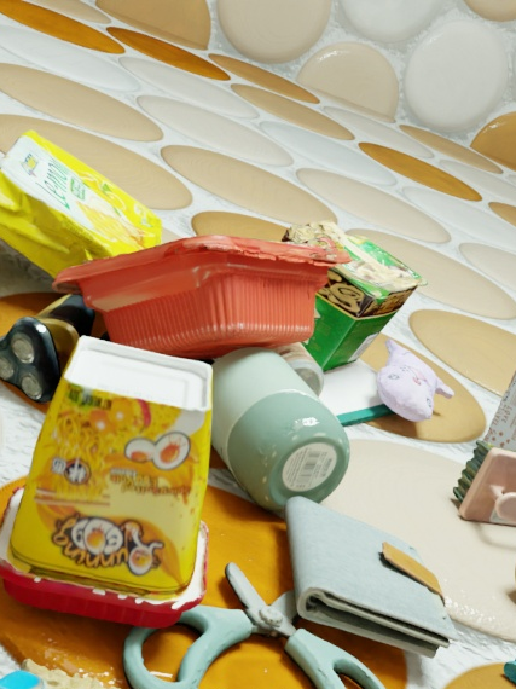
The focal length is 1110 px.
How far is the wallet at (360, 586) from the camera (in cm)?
70.8
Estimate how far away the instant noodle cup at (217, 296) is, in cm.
82.7
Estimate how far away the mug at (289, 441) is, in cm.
80.2
